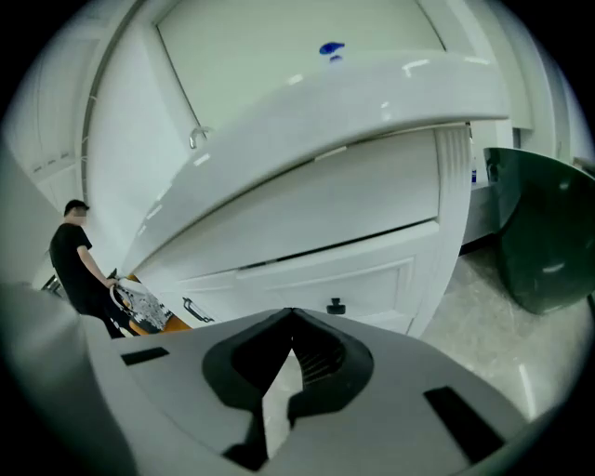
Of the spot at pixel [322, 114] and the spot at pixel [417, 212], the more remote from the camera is the spot at pixel [417, 212].
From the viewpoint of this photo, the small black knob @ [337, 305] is 0.22 m away.
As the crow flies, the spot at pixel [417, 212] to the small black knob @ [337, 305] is 0.18 m.
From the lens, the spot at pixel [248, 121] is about 0.07 m away.
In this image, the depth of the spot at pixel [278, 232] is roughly 0.16 m.
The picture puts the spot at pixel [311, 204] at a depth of 0.13 m.
